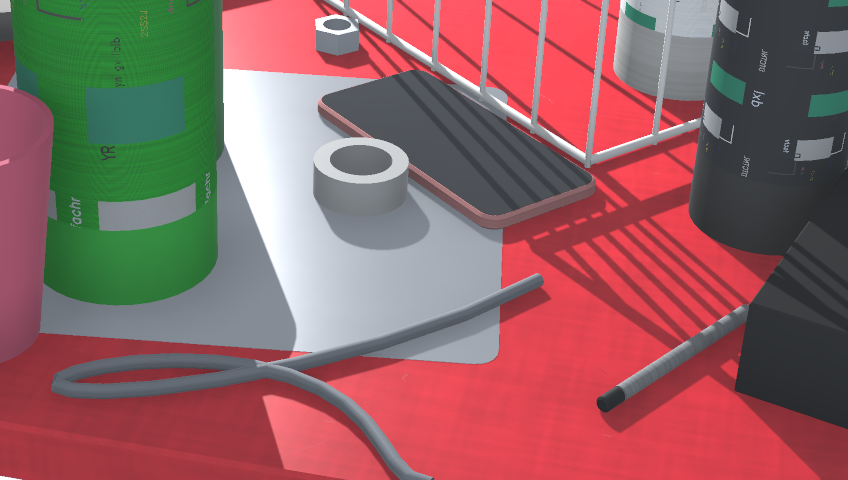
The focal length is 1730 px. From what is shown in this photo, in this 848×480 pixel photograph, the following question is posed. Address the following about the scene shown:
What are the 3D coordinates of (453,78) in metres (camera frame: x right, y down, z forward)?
(0.017, -0.093, 1.001)

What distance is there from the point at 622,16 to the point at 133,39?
14.57 inches

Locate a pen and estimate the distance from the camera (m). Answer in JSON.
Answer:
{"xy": [672, 359], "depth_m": 0.767}

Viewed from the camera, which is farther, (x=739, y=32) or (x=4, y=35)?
(x=4, y=35)

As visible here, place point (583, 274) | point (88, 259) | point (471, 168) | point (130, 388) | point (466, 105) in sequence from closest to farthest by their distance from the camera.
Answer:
point (130, 388) < point (88, 259) < point (583, 274) < point (471, 168) < point (466, 105)

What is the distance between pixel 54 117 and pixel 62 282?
8.6cm

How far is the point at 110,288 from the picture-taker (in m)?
0.79

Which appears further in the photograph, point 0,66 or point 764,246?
point 0,66

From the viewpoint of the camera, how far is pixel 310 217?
0.87 m

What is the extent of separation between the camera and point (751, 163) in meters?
0.84

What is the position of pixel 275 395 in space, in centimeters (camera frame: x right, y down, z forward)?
(-6.4, 6.7, 74.2)

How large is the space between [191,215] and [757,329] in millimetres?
258

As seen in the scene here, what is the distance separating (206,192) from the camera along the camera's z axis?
0.80 m

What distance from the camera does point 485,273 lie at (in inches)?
32.76

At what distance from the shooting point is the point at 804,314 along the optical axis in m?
0.73

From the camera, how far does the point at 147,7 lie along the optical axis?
72.2 centimetres

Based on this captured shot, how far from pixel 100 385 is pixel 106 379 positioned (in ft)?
0.05

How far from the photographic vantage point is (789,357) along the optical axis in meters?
0.74
